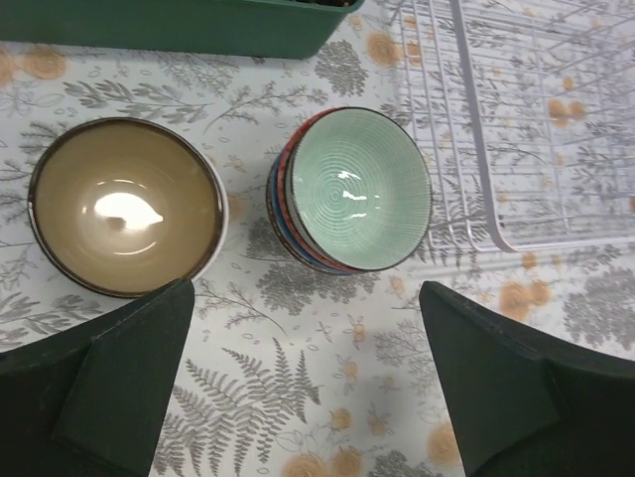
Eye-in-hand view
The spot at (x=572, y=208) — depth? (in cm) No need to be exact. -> 49
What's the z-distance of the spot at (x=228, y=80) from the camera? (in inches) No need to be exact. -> 14
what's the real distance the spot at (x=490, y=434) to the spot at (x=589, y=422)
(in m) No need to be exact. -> 0.04
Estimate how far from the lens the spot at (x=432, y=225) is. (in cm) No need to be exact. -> 41
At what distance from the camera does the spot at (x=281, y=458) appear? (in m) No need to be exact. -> 0.32
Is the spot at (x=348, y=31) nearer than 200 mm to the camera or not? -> Nope.
